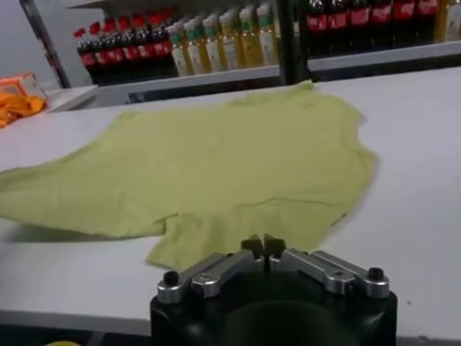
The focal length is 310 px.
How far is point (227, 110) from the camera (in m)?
0.644
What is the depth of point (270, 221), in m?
0.339
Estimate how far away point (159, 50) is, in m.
1.250
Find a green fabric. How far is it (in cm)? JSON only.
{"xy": [207, 176], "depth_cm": 44.5}
